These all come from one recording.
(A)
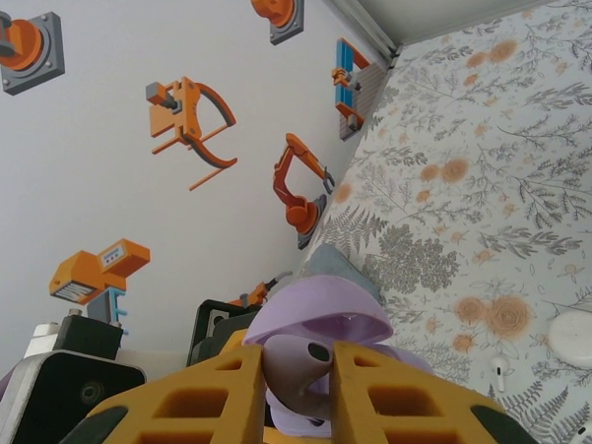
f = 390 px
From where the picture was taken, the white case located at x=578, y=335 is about 34.8 cm away.
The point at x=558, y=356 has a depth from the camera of 36.2 cm.
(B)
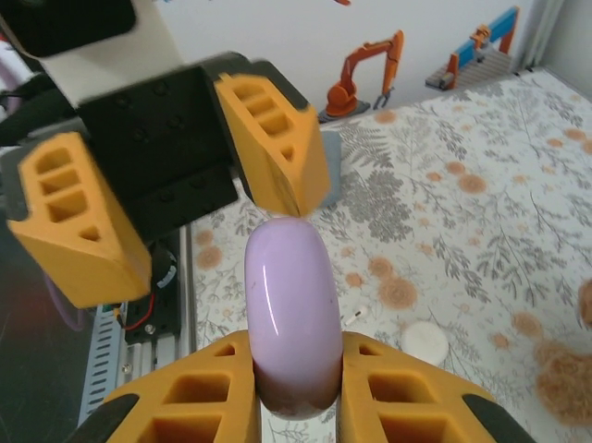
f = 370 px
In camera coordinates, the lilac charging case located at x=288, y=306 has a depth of 7.3 cm.
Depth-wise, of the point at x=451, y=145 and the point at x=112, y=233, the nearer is the point at x=112, y=233.
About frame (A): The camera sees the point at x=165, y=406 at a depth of 6.7 cm.
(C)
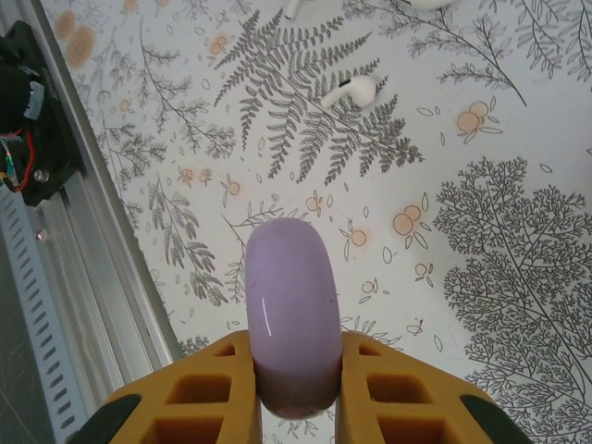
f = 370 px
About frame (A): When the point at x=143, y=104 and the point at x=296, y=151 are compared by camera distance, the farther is the point at x=296, y=151.
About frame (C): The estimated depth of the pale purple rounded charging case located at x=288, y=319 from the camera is 7.3 cm.
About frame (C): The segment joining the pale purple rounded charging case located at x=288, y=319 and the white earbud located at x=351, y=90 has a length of 15.8 cm.
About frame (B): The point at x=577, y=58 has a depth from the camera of 69.4 cm.
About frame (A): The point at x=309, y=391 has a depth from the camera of 9.3 cm.
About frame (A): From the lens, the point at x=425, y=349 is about 46.6 cm away.
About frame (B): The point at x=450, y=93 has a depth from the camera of 70.0 cm.
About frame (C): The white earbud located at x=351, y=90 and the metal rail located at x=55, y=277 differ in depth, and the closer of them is the white earbud.
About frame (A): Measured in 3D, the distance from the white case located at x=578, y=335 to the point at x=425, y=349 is 16.4 cm.
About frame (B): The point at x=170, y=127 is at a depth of 15.6 cm.
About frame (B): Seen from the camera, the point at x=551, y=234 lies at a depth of 47.0 cm.
